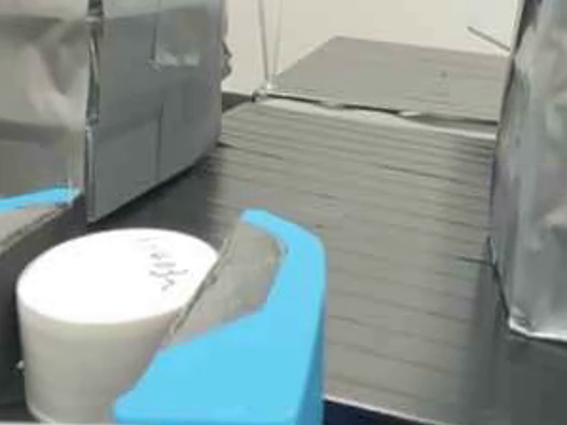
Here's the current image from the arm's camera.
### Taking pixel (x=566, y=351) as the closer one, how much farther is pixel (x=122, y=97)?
Something like 6.5 centimeters.

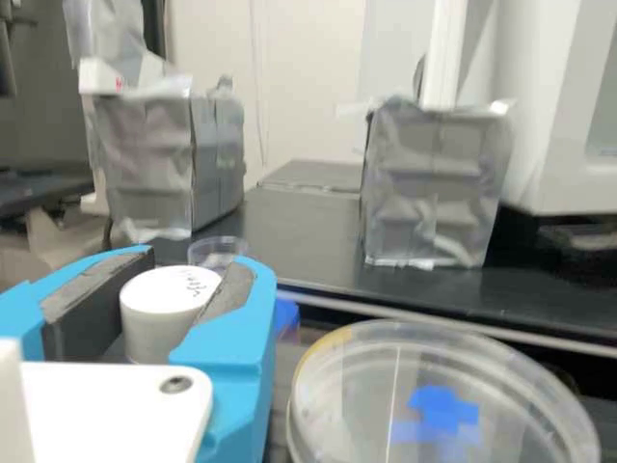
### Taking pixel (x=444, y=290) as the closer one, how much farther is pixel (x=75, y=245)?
Something like 15.3 centimeters.

